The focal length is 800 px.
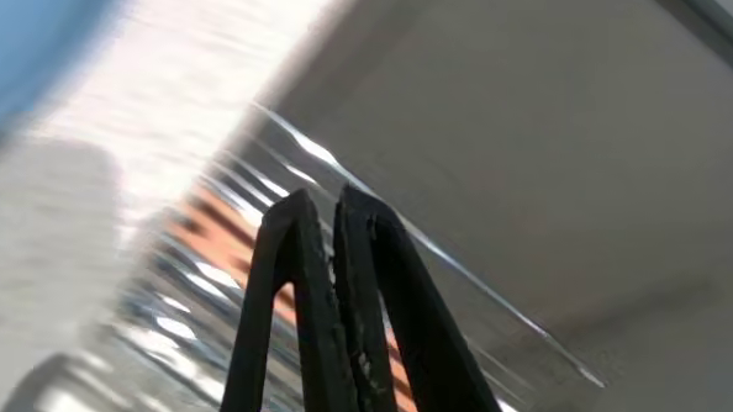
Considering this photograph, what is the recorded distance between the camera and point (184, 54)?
24.1 centimetres

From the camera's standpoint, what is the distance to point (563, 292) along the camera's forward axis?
765 mm

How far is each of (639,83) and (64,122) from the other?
1.448 feet

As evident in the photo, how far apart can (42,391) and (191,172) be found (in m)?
0.07

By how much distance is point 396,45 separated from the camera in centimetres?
61.6

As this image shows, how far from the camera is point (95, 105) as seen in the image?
21.8 centimetres

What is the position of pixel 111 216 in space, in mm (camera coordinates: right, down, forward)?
(-67, 3, 207)

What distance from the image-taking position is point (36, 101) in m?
0.20

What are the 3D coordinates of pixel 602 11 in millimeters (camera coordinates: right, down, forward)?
(146, -121, 533)

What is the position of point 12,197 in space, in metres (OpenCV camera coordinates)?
(-0.089, -0.002, 0.195)

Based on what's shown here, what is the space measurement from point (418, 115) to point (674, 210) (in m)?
0.20

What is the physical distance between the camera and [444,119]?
0.65 meters

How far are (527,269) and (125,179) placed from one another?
589 millimetres

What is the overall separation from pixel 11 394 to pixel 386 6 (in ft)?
1.52

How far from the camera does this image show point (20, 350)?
0.593 feet

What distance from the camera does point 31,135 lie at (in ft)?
0.67

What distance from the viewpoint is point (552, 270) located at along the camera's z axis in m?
0.75

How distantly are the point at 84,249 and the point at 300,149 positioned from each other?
0.51m
